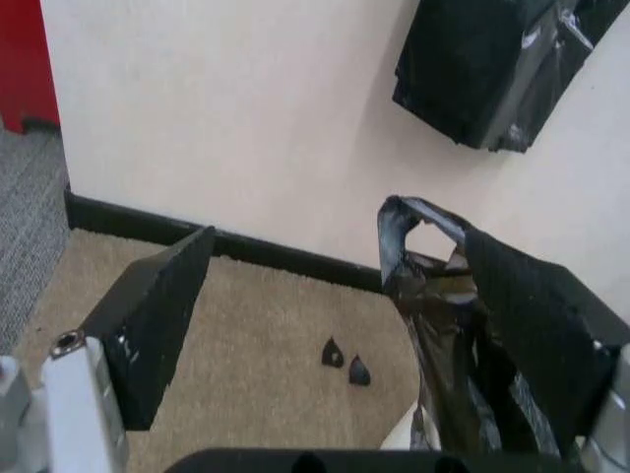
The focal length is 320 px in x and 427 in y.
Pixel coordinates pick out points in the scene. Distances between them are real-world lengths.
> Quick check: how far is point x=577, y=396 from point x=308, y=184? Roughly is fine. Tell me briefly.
Straight line: 51 centimetres.
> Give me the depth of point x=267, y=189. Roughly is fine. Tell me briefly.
57 centimetres or so.
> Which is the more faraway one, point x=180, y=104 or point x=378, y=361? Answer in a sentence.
That would be point x=378, y=361.
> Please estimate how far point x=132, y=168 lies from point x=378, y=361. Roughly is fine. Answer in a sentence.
The distance is about 53 centimetres.
